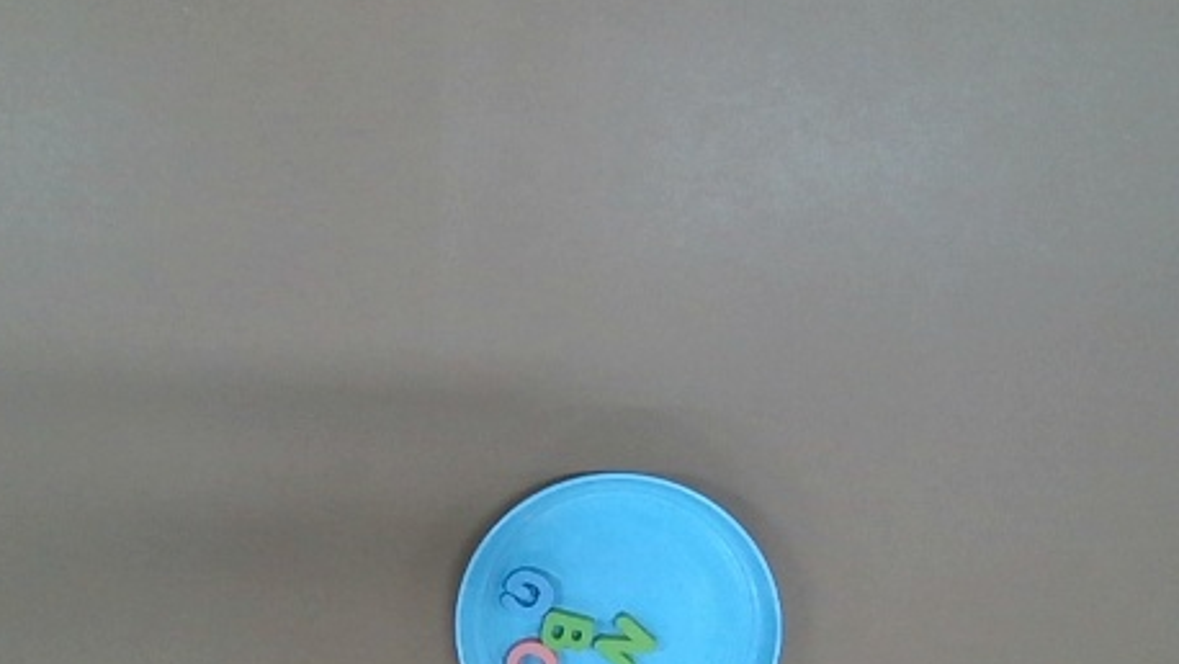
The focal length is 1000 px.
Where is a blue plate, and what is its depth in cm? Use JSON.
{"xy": [619, 606], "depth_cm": 62.1}
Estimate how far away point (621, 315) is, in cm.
59.5
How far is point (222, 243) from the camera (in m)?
0.596
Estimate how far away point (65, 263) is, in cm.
60.1
